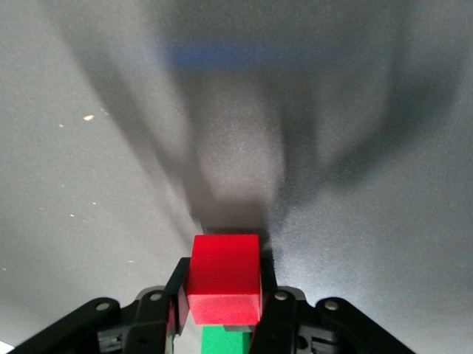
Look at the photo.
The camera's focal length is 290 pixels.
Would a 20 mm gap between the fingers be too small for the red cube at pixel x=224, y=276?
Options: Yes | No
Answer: Yes
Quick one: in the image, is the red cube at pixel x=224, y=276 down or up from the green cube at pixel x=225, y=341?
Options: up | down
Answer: up
